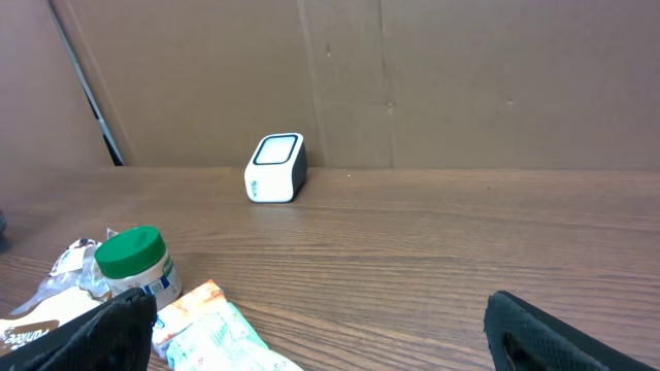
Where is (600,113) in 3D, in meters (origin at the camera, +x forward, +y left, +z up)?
(0.478, -0.394, 0.101)

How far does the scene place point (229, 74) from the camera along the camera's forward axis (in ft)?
2.323

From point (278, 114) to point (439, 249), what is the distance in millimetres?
444

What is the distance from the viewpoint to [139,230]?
386 millimetres

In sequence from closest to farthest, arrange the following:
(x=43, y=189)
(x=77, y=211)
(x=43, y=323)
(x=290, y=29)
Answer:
(x=43, y=323)
(x=290, y=29)
(x=77, y=211)
(x=43, y=189)

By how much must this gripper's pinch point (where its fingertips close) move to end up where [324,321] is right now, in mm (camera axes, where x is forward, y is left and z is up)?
(237, 3, -101)

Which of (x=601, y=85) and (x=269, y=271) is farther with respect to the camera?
(x=601, y=85)

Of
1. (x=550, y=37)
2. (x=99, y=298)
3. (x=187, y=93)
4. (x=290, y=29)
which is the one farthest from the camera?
(x=187, y=93)

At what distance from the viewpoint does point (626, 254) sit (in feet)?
1.144

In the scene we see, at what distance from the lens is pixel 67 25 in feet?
2.796

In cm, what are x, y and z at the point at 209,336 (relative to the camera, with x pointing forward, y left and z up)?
(29.2, 10.3, -13.4)

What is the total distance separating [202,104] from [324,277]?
568 millimetres

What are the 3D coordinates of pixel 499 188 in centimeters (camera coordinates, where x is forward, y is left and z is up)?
(51.2, -26.5, -0.6)

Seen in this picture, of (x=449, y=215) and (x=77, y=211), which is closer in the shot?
(x=449, y=215)

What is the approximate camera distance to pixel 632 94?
45.4 centimetres

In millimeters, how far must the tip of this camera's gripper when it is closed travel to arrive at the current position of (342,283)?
291

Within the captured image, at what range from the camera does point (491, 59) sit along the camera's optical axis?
49.9 centimetres

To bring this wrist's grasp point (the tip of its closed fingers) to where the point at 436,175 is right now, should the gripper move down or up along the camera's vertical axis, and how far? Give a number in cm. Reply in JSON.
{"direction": "up", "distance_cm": 5.0}

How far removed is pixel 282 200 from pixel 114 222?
32.6cm

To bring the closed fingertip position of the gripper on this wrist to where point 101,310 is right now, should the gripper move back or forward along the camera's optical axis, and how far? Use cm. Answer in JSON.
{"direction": "back", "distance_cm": 2.0}

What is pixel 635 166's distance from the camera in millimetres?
492

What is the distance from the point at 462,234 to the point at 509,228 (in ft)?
0.194

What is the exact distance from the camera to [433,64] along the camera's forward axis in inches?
21.06

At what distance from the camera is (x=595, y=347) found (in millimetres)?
63

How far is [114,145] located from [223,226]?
69.4 cm

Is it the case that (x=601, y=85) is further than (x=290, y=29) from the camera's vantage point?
No

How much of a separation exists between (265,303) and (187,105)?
605mm
